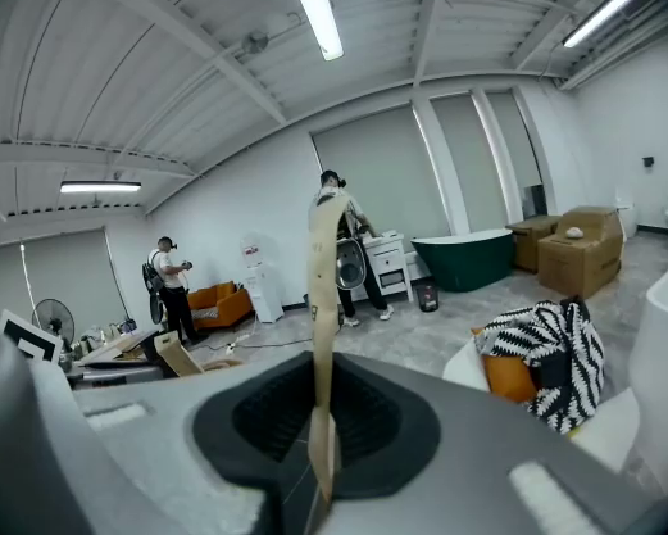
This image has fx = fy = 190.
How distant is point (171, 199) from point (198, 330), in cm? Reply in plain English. The real-world distance between point (198, 330) and point (171, 199) is approximately 275.5 centimeters.
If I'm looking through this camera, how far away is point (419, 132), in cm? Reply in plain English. From where the picture was taken, point (419, 132) is about 234.1 centimeters away.
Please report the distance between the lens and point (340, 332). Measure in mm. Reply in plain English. Point (340, 332) sits 2032 millimeters from the camera.
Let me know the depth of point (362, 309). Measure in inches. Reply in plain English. The distance from the camera to point (362, 309) is 96.3 inches.
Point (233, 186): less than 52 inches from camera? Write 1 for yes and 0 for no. 0
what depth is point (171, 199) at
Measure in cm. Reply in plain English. From the lens, point (171, 199) is about 315.1 centimeters away.
